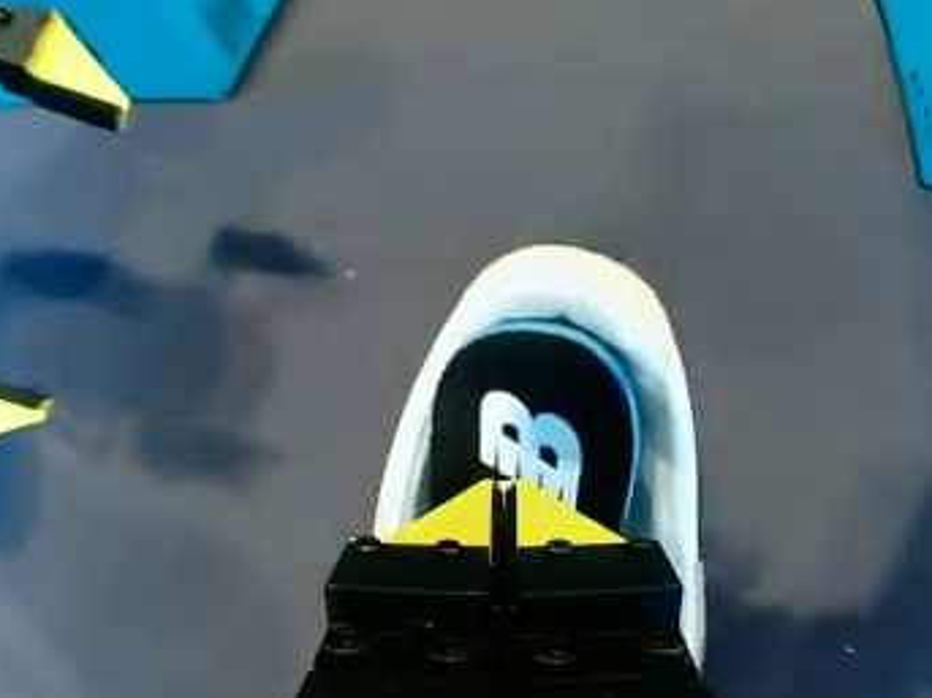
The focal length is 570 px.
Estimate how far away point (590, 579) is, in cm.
7.7
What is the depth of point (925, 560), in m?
0.195
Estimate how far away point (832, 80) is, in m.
0.282
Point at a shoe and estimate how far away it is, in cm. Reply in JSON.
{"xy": [550, 381], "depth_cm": 14.0}
